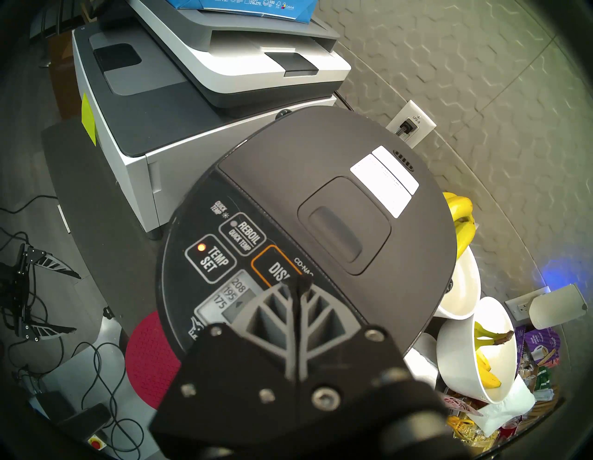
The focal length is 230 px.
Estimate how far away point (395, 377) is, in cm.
5.5
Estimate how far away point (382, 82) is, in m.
0.441
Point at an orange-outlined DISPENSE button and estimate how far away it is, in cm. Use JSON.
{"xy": [270, 264], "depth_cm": 12.0}
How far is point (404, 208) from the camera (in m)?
0.178
